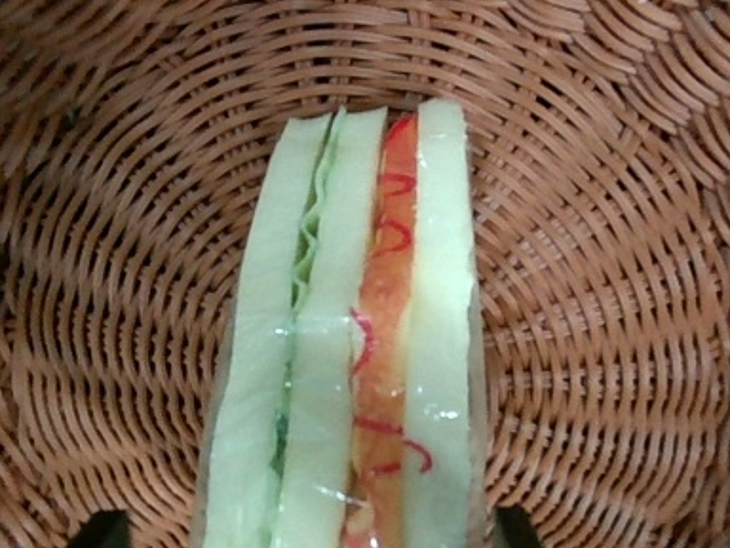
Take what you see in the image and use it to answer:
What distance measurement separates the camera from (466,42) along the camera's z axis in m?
0.19

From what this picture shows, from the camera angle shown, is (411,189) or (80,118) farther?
(80,118)

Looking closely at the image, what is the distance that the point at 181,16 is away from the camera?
197mm

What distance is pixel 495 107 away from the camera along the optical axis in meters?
0.20

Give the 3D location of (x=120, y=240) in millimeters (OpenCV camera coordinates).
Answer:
(-71, -10, 220)

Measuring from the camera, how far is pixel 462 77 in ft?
0.64

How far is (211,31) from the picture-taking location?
199 mm

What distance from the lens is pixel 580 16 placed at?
0.18 metres

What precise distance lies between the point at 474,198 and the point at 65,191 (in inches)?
4.60

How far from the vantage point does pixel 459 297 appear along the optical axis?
0.495 feet

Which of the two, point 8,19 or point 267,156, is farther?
point 267,156

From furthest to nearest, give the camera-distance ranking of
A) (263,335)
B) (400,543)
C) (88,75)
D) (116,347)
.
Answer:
(116,347)
(88,75)
(263,335)
(400,543)

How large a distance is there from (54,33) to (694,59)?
0.16m

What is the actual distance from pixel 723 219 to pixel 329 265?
0.367 ft

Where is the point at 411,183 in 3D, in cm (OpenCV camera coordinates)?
(1.1, -2.0, 16.6)

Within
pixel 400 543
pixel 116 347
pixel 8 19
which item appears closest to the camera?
pixel 400 543

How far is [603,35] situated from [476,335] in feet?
0.27

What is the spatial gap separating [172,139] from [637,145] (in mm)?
128

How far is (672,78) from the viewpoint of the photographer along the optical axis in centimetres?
17.5

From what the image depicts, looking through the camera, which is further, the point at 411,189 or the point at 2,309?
the point at 2,309

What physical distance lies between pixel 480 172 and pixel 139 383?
12.0cm

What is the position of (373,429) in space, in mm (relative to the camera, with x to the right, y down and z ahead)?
(2, 29, 138)

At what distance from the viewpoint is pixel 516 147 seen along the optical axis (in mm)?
197
